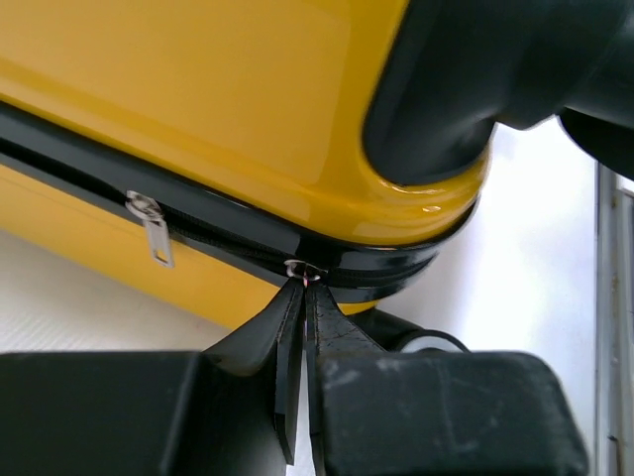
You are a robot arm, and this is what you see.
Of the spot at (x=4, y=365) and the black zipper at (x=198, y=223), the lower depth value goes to the spot at (x=4, y=365).
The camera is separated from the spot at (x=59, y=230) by 221 mm.
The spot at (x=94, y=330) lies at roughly 222 mm from the camera.
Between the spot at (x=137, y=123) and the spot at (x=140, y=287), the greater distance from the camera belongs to the spot at (x=140, y=287).
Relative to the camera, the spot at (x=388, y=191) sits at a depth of 121 mm.
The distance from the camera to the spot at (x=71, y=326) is 221 mm.
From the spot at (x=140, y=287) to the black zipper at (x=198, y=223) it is 112 mm.
